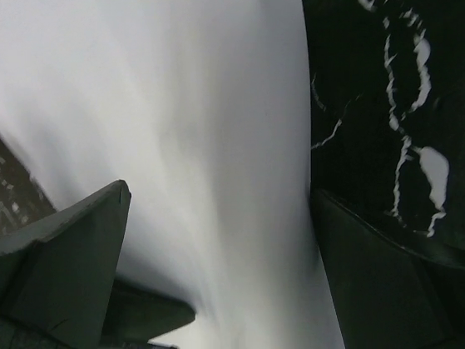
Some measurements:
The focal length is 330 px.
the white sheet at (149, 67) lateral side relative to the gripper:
left
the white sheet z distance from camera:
16 centimeters
